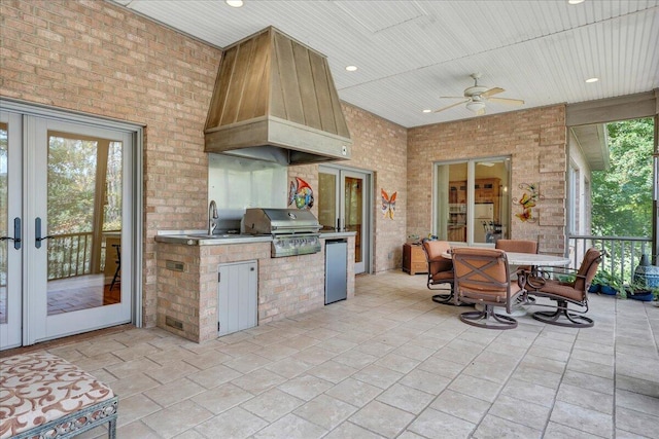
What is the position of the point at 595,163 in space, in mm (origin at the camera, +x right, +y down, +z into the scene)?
(8199, -1713, 11281)

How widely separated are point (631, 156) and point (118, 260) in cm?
1449

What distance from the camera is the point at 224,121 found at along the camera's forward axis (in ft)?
13.5

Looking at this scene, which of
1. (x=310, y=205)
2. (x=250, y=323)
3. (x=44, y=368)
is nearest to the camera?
(x=44, y=368)

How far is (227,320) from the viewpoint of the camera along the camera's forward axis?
370 cm

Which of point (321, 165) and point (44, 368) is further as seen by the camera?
point (321, 165)

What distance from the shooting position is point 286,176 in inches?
215

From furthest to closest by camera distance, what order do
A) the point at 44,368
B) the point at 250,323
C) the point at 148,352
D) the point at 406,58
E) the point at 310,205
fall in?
the point at 310,205, the point at 406,58, the point at 250,323, the point at 148,352, the point at 44,368

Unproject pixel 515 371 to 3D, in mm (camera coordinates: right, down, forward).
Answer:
(1453, 1191, 2863)

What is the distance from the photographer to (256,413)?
7.30 feet

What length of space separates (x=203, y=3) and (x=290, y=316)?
343 cm

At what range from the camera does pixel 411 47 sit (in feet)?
14.7

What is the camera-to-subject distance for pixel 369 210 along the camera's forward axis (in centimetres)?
766

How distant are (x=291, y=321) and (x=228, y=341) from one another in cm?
88

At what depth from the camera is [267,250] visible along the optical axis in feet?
13.4

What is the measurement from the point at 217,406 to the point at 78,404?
831 millimetres

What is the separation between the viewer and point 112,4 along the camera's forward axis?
139 inches

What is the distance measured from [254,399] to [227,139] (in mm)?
2755

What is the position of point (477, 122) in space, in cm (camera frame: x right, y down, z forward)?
(305, -200, 756)

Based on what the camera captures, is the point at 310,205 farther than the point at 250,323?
Yes

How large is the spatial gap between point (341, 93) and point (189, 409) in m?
5.29

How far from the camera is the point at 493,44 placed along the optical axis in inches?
171

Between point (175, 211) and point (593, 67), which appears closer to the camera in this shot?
point (175, 211)
